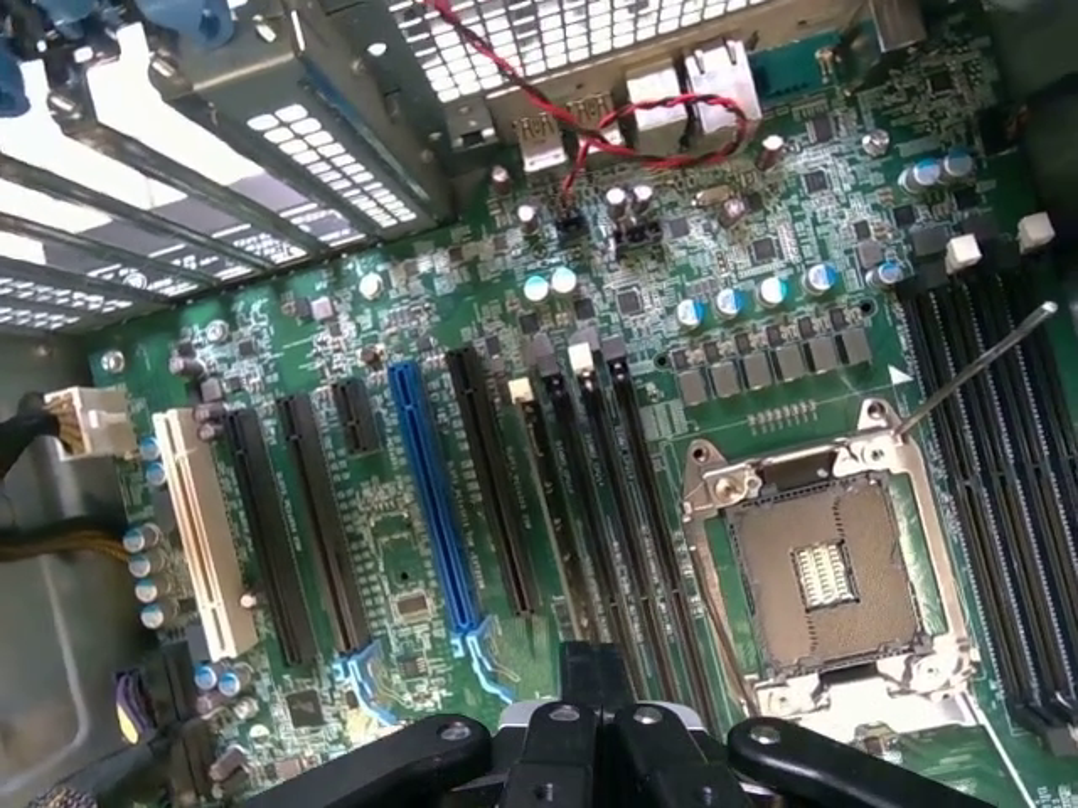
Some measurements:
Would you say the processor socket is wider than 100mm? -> no
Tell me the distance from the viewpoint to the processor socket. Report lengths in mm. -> 213mm
